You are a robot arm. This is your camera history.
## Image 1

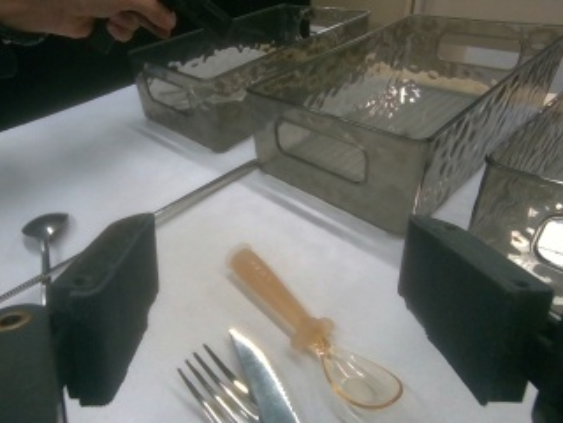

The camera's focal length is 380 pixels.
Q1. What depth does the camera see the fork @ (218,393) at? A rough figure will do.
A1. ~190 millimetres

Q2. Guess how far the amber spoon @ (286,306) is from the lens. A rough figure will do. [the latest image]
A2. ~221 millimetres

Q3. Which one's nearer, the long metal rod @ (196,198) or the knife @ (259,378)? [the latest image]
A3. The knife

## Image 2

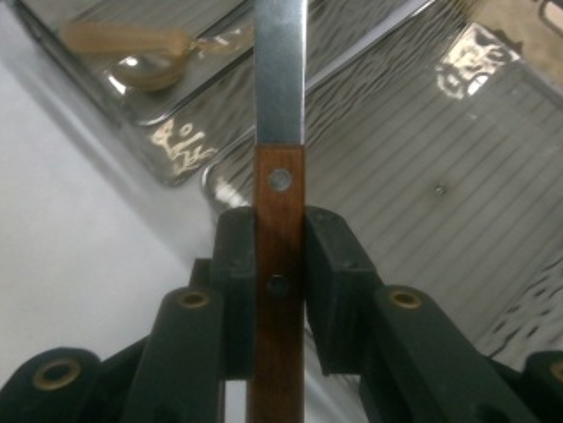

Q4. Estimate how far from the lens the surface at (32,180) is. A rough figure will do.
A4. ~219 millimetres

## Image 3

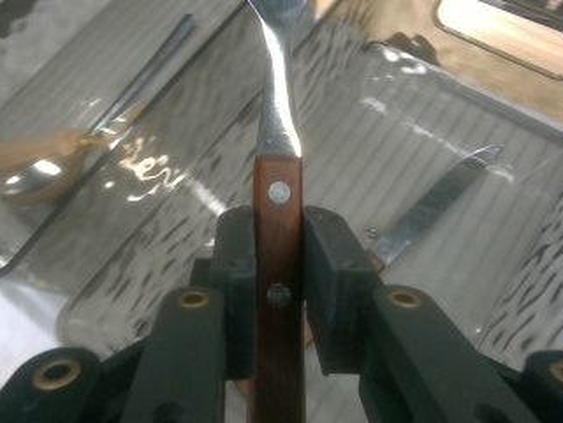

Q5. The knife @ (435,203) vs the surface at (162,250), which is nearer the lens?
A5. The surface at (162,250)

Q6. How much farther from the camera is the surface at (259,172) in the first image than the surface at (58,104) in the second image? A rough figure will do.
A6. 112 millimetres

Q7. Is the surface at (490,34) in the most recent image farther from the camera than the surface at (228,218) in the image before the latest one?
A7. Yes

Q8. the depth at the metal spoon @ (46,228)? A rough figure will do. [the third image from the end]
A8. ~299 millimetres

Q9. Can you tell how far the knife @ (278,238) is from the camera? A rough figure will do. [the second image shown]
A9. ~85 millimetres

